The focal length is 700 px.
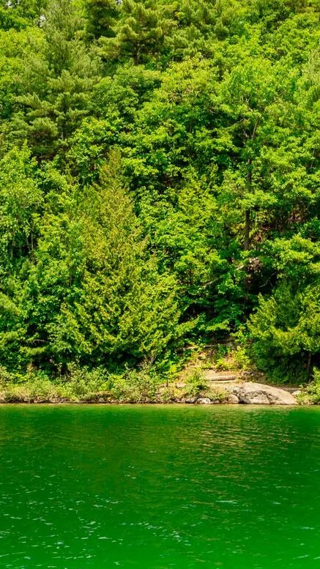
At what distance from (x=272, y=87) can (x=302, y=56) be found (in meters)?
9.33

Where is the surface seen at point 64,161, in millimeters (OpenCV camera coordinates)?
(-6482, -8251, 50865)

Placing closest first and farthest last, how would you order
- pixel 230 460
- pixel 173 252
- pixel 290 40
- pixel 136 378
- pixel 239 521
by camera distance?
pixel 239 521, pixel 230 460, pixel 136 378, pixel 173 252, pixel 290 40

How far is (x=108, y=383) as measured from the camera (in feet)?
130

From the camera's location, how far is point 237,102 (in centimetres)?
4738

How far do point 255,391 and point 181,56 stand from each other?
95.3 feet

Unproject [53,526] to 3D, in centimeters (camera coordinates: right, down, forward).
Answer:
(-196, 448, 1260)

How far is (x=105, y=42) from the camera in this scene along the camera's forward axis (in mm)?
55809

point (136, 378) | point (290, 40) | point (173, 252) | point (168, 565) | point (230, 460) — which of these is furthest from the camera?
point (290, 40)

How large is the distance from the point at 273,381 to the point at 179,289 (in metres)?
8.98

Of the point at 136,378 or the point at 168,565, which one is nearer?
the point at 168,565

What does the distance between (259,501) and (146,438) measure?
10.5 metres

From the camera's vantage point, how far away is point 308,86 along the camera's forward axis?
45171 millimetres

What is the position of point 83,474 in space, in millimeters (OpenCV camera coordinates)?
(-1984, 4949, 17758)

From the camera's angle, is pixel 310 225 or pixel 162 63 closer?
pixel 310 225

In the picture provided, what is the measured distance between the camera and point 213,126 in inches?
2004

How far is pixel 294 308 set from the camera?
39.5m

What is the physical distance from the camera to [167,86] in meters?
50.8

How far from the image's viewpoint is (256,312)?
4141 centimetres

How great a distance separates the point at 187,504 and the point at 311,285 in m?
27.5

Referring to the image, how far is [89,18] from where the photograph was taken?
6141 cm

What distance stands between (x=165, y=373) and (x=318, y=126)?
18.1 metres
